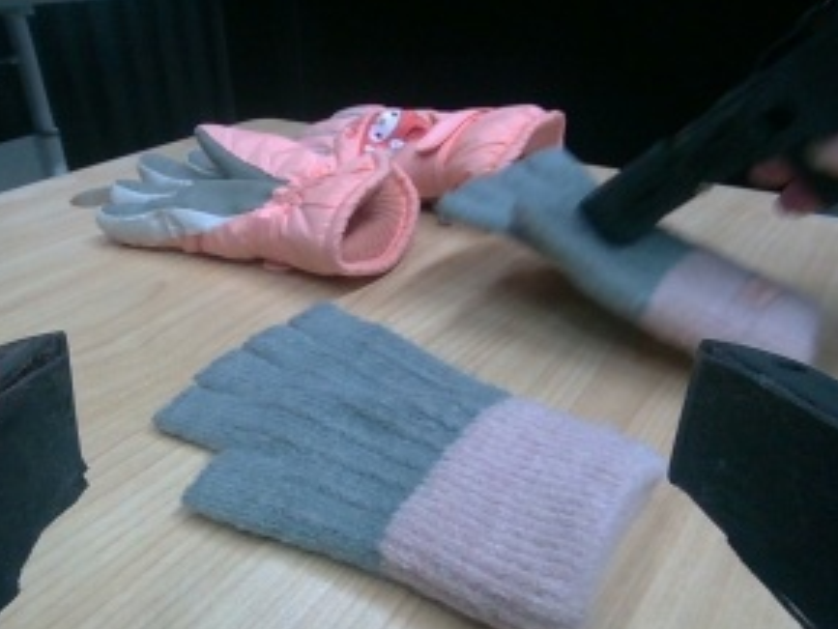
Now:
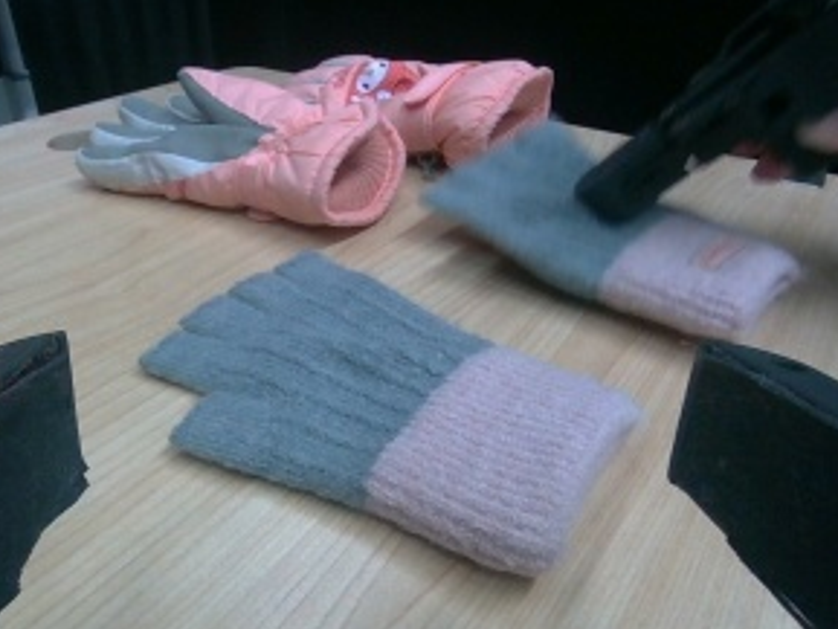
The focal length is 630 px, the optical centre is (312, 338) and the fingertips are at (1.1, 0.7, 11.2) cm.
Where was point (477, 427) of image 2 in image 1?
[494, 484]
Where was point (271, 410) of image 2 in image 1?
[284, 468]
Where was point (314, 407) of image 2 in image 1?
[328, 464]
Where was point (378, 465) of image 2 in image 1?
[392, 526]
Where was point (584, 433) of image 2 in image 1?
[605, 489]
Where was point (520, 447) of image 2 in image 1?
[539, 506]
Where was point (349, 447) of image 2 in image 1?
[362, 507]
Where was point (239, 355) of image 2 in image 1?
[252, 411]
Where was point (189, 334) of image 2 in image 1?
[203, 390]
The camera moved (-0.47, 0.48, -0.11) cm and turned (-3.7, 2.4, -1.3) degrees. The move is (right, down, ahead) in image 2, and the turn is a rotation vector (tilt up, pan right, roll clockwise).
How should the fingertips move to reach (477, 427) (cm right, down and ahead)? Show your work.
Same point in image 1: (494, 484)
Lens distortion: small
Corrected for the turn = (494, 484) rotated by (3.7, -2.4, 1.3) degrees = (461, 444)
Shift in y = 444 - 427 = 17 px
Pixels from centre = 444 - 338 = 106 px
Depth = (focal length × move down - pixels from centre × move ahead) / shift = (630 × 0.48 - 106 × (-0.11)) / 17 = (302.4 - (-11.66)) / 17 = 314.06 / 17 = 18.5 cm
Right of the camera = (x - centre x) × depth / focal length = (477 - 312) × 18.5 / 630 = 4.8 cm
Down from the camera = (y - centre y) × depth / focal length = (427 - 338) × 18.5 / 630 = 2.6 cm
Offset = (right, down, depth) - fingertips = (4.8, 2.6, 18.5) - (1.1, 0.7, 11.2) = (3.7, 1.9, 7.3) cm
If I closed now, would that point be between the fingertips? no
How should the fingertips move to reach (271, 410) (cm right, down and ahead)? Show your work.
Same point in image 1: (284, 468)
Lens distortion: small, but the shift is too small to rely on once the turn is undone
Depth ≈ 19.9 cm
Right of the camera = (x - centre x) × depth / focal length = (271 - 312) × 19.9 / 630 = -1.3 cm
Down from the camera = (y - centre y) × depth / focal length = (410 - 338) × 19.9 / 630 = 2.3 cm
Offset = (right, down, depth) - fingertips = (-1.3, 2.3, 19.9) - (1.1, 0.7, 11.2) = (-2.4, 1.6, 8.7) cm
If I closed now, would that point be between the fingertips? no
